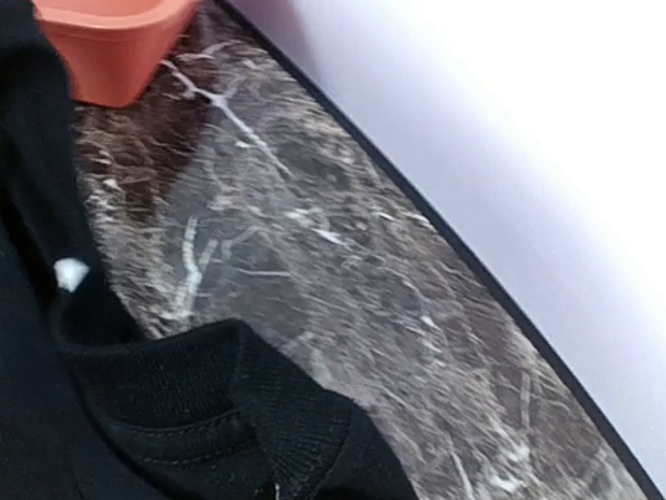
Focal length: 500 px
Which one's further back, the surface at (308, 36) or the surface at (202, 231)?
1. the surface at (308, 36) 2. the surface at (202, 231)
1. the surface at (308, 36)
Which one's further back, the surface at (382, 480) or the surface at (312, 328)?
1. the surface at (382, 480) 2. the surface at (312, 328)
2. the surface at (312, 328)
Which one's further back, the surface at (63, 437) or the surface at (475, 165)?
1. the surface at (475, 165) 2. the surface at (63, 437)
1. the surface at (475, 165)
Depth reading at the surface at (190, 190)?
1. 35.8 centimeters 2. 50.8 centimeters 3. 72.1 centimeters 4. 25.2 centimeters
1. 35.8 centimeters
